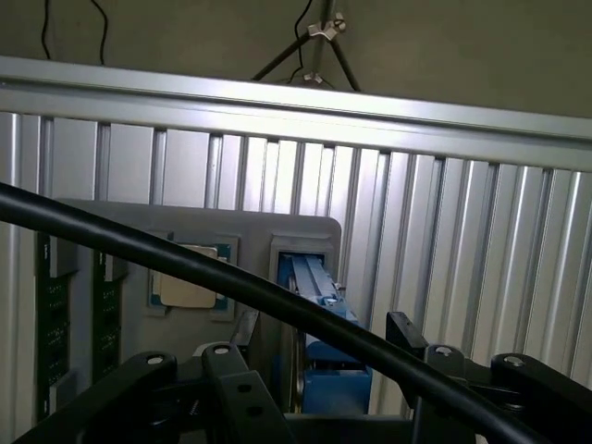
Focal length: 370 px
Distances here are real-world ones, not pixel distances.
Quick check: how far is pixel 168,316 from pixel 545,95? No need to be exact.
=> 133 centimetres.
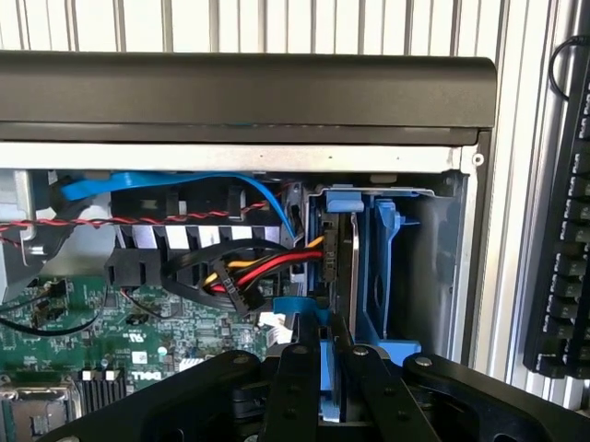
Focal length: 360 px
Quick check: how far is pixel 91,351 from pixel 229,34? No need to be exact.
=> 31 centimetres.
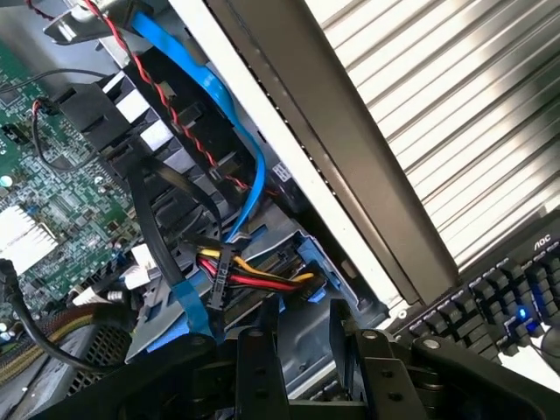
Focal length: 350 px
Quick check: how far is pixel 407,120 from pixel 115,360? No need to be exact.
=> 34 centimetres.
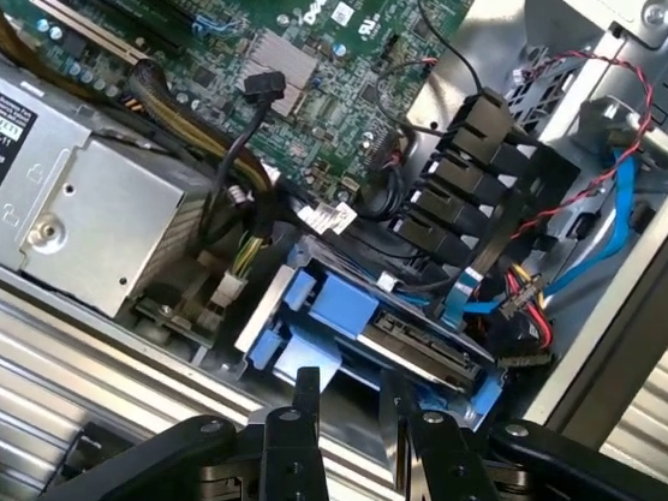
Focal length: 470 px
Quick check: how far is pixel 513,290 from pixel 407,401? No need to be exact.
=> 9 centimetres.
